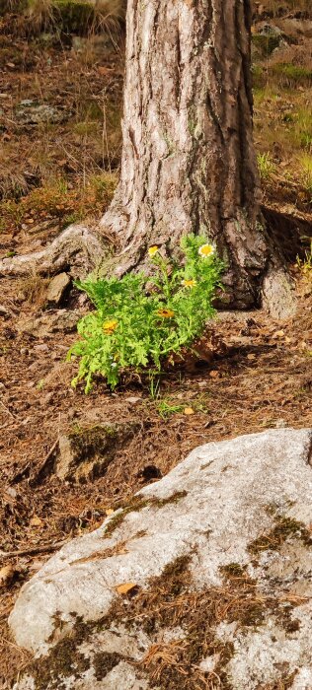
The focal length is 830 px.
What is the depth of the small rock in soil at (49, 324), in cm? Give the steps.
Opposite edges: (17, 331), (81, 316)
True size ≈ 39.0 cm
Size in the image = √((81 − 17)² + (331 − 316)²) = 66 px
Distance from the camera = focal length × true size / size in the image = 830 × 39.0 / 66 = 490.5 cm
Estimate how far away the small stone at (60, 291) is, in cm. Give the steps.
Opposite edges: (65, 272), (51, 305)
True size ≈ 22.4 cm
Size in the image = √((65 − 51)² + (305 − 272)²) = 36 px
Distance from the camera = focal length × true size / size in the image = 830 × 22.4 / 36 = 516.4 cm
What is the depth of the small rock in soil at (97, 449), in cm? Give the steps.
Opposite edges: (58, 437), (133, 437)
True size ≈ 32.5 cm
Size in the image = 133 − 58 = 75 px
Distance from the camera = focal length × true size / size in the image = 830 × 32.5 / 75 = 359.7 cm
